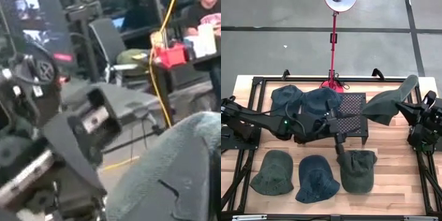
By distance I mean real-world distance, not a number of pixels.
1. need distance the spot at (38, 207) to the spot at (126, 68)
around 3.20 m
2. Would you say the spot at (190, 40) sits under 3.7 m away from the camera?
yes
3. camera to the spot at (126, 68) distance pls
around 3.45 m
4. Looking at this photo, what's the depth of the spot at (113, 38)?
around 3.69 m
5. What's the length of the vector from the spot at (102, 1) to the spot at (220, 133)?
around 4.19 m
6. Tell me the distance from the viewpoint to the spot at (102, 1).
around 4.09 m
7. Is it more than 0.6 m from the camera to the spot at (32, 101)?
no
